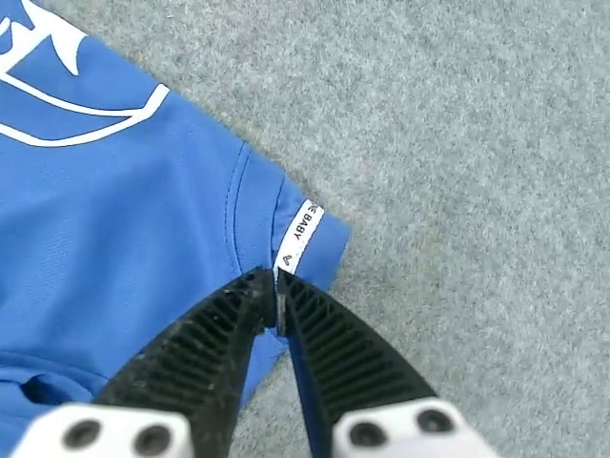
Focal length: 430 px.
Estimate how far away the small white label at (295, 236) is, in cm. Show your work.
Actual size ~ 1.1 cm
Edge pixels: (286, 232), (308, 243)
Size in the image = sqrt((308 - 286)**2 + (243 - 232)**2) = 25 px
Depth = focal length * actual size / size in the image = 430 * 1.1 / 25 = 18.9 cm
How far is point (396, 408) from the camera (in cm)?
7.9
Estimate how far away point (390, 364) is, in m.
0.094
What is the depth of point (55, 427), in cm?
7.3
